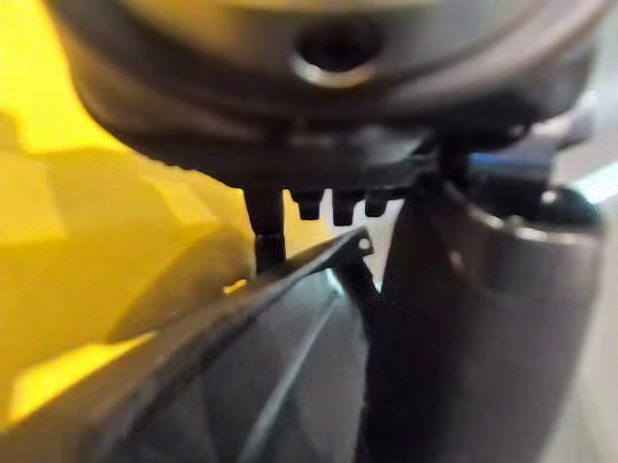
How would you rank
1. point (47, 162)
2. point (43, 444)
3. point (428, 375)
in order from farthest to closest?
point (47, 162), point (428, 375), point (43, 444)

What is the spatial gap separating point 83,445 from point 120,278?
0.209 feet

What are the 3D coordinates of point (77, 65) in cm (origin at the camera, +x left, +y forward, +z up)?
(3.9, 4.6, 2.9)

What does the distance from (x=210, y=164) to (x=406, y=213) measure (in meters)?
0.04

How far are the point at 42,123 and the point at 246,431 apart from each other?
0.11 meters

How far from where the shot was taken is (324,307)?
100 millimetres

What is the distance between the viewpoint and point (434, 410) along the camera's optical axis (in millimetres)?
65

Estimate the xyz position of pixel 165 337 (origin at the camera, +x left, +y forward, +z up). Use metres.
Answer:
(0.037, 0.068, -0.021)

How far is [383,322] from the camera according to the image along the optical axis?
0.07 m

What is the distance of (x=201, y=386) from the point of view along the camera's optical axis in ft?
0.20

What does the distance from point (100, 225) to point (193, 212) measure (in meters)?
0.04

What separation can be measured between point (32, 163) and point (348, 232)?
0.349 ft

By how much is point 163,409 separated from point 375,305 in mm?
88

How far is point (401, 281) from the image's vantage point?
65 mm

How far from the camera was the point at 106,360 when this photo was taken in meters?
0.08

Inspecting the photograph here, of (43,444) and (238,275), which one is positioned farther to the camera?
(238,275)

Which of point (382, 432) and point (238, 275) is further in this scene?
point (238, 275)

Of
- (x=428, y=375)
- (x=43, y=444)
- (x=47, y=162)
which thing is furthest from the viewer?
(x=47, y=162)

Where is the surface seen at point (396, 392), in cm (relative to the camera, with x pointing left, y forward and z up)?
(-1.9, 7.3, -3.7)

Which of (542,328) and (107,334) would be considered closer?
(542,328)

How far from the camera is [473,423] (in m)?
0.06

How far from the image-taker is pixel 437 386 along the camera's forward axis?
0.203ft

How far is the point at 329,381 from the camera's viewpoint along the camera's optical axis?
0.09 meters
